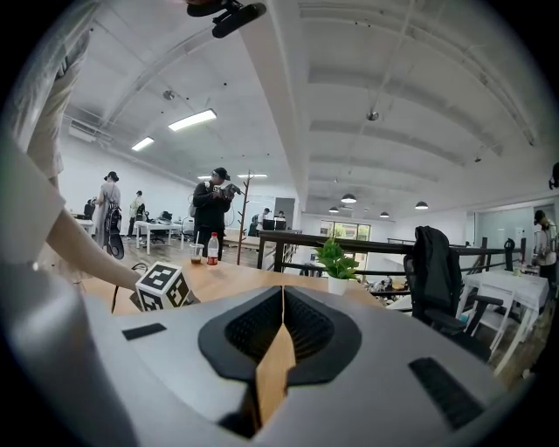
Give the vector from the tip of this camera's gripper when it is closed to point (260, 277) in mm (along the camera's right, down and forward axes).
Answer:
(-121, 286, 675)

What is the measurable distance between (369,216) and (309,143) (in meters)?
5.05

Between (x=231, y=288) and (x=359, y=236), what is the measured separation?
7.09 m

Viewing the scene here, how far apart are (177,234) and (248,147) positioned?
5.24 m

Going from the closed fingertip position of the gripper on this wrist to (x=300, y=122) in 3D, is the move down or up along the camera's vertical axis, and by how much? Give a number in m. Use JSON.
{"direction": "up", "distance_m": 2.682}

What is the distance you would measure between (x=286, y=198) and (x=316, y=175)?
1823 millimetres

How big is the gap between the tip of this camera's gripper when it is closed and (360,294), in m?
0.72

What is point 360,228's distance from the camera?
6269 mm

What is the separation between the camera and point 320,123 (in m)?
2.91

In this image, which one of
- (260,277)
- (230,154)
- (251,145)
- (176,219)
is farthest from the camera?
(176,219)

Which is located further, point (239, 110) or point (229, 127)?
point (229, 127)

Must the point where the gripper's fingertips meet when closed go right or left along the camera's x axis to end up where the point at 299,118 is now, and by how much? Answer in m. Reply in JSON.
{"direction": "right", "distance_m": 0.454}

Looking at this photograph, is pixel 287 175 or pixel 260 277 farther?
pixel 287 175

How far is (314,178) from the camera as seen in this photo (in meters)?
6.18

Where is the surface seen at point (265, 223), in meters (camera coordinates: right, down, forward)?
(-0.558, 0.013, 4.502)

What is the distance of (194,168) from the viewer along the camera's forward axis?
232.30 inches

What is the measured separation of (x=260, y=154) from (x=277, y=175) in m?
1.49

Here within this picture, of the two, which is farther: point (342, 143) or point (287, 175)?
point (287, 175)

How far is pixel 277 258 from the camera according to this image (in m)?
1.00

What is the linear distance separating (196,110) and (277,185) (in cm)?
436.5

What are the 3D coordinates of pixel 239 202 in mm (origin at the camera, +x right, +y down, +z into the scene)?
(-1922, -952, 5912)

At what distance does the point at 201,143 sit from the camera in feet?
13.36

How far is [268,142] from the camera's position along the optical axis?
4.03 m

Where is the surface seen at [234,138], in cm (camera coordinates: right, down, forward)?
(-155.8, -281.0, 383.3)

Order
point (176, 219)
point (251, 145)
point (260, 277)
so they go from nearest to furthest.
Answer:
1. point (260, 277)
2. point (251, 145)
3. point (176, 219)

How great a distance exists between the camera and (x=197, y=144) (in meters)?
4.09

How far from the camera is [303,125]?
3042 millimetres
